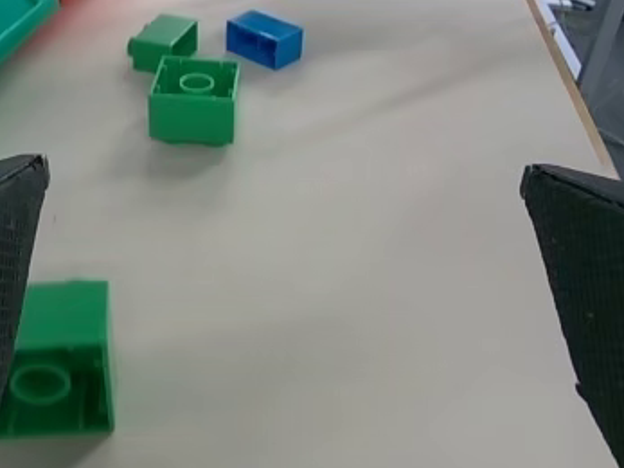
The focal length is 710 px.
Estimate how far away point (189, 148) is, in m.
0.273
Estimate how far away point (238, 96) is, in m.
0.308
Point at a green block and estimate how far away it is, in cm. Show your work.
Location: (60, 389)
Opposite edges: (53, 283), (53, 434)
Apparent size = 434 − 283 = 151 px
Real size ≈ 3.7 cm
Distance = focal length × real size / apparent size = 710 × 3.7 / 151 = 17.4 cm
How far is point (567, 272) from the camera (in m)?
0.092
